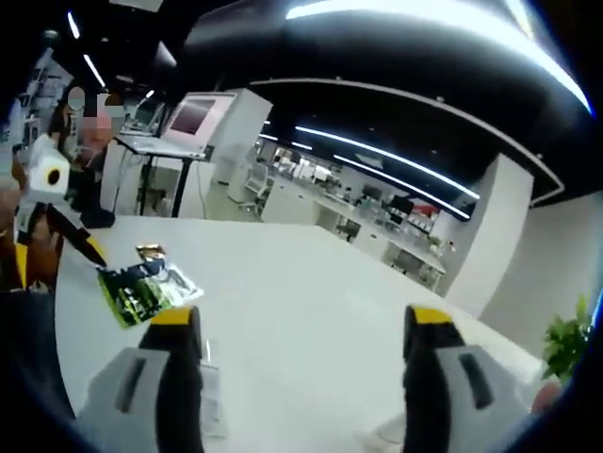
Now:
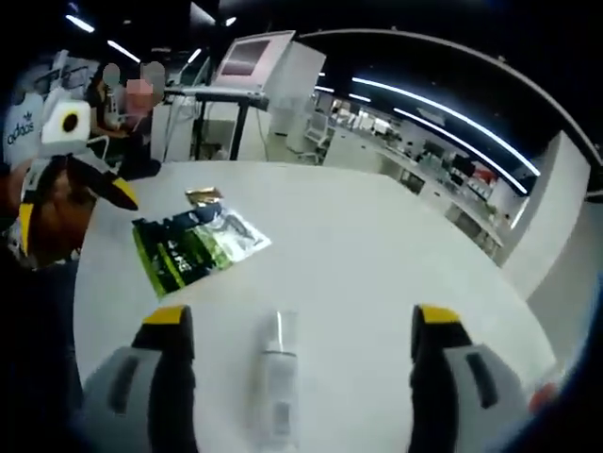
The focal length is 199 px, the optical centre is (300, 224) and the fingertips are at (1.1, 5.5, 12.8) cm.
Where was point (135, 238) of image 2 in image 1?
[100, 282]
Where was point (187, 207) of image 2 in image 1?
[138, 260]
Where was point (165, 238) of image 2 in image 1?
[123, 285]
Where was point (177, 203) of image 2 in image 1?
[130, 256]
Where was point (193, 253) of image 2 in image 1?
[145, 298]
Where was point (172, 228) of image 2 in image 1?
[128, 278]
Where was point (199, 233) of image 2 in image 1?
[148, 283]
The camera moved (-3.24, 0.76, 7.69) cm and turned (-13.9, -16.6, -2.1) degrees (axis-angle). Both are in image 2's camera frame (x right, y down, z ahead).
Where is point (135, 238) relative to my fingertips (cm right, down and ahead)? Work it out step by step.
Match in image 1: (100, 282)
Lens distortion: too large to triangulate
Estimated depth: about 18.5 cm
Right of the camera: about -20.8 cm
Down from the camera: about 1.8 cm
Offset = (right, down, depth) - fingertips = (-20.8, 1.8, 18.5) - (1.1, 5.5, 12.8) = (-21.9, -3.7, 5.7) cm
Is that point where the fingertips would close? no
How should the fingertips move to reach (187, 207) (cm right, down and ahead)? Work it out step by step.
Match in image 1: (138, 260)
Lens distortion: too large to triangulate
Estimated depth: about 27.1 cm
Right of the camera: about -17.4 cm
Down from the camera: about -2.6 cm
Offset = (right, down, depth) - fingertips = (-17.4, -2.6, 27.1) - (1.1, 5.5, 12.8) = (-18.5, -8.1, 14.3) cm
Is that point where the fingertips would close? no
